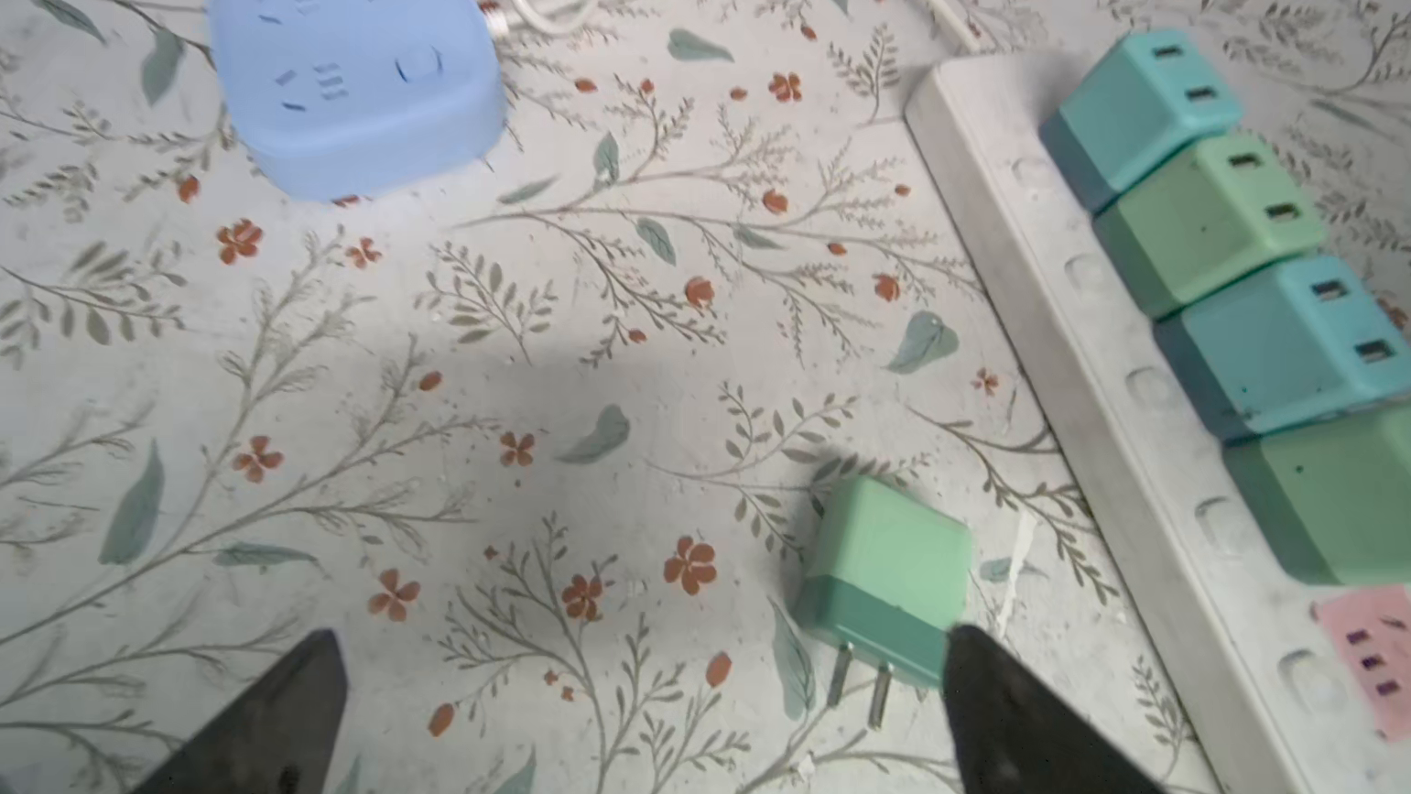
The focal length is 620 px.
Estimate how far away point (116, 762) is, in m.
0.169
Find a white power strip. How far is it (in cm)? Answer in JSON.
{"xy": [1316, 782], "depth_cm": 16.9}
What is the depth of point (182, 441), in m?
0.202
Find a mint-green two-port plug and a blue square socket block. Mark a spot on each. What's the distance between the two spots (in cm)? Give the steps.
Mint-green two-port plug: at (883, 592), depth ≈ 18.1 cm
Blue square socket block: at (1151, 99), depth ≈ 20.4 cm
Difference in the image plane ≈ 17.3 cm
Depth difference = 20.4 − 18.1 = 2.3 cm
Distance = √(difference in the image plane² + depth difference²) = √(17.3² + 2.3²) = 17.5 cm
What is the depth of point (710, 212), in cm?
25.6
